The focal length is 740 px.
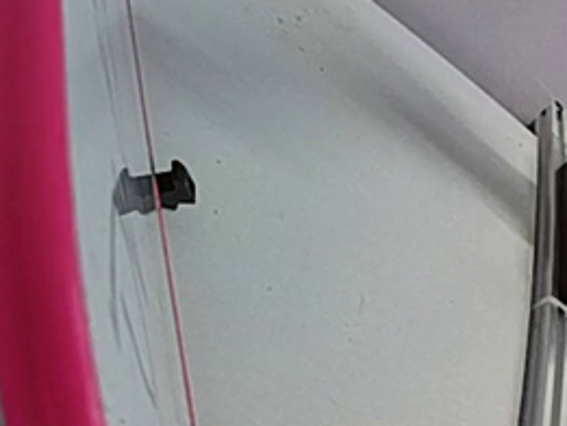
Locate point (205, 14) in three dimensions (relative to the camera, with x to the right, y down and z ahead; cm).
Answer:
(-5.9, -15.4, 55.8)

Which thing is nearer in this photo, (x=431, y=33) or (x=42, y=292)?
(x=42, y=292)

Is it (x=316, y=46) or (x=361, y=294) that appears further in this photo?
(x=316, y=46)

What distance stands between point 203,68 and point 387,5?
1.104 feet

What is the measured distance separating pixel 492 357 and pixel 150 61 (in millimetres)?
317

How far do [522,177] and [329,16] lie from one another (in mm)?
245

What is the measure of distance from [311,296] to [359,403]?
7.1 centimetres

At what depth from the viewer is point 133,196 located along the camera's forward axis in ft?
1.34

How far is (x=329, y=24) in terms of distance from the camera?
0.66 meters

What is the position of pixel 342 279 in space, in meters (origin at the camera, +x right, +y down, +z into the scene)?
(0.038, 0.042, 0.471)

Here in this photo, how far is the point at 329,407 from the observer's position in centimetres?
40.6

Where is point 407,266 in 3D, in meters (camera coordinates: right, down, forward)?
(0.087, 0.038, 0.517)

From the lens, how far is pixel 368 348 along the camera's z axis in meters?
0.45

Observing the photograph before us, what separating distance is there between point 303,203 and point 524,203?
28.3cm

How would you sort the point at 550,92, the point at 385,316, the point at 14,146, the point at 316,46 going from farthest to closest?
the point at 550,92
the point at 316,46
the point at 385,316
the point at 14,146

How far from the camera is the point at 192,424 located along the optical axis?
35.1cm

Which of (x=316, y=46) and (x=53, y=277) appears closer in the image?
(x=53, y=277)

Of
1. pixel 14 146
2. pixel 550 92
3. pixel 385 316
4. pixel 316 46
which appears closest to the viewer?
pixel 14 146

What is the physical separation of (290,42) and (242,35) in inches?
2.03

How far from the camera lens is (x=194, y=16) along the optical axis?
0.55 metres

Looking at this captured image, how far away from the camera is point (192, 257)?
41.2 cm

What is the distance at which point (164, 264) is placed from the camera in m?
0.40

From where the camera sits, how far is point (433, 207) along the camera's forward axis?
0.58 metres
